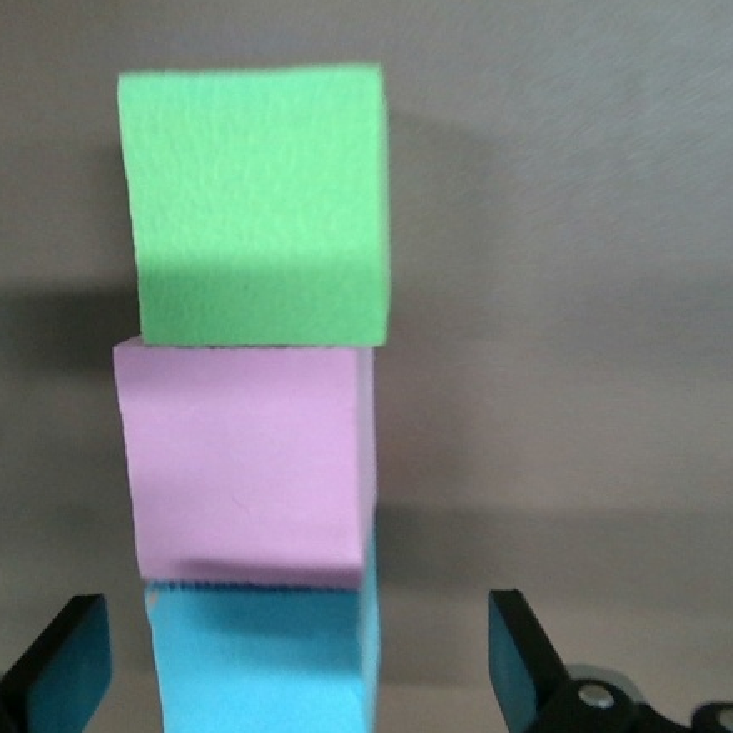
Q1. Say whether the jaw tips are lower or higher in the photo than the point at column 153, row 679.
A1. higher

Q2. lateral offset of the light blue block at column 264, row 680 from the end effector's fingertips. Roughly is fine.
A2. 8 mm to the left

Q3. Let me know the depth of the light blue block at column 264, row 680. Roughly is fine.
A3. 152 mm

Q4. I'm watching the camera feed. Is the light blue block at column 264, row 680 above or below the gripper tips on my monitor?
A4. below

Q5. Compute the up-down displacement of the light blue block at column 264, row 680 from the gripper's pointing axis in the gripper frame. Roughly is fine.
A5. 14 mm down

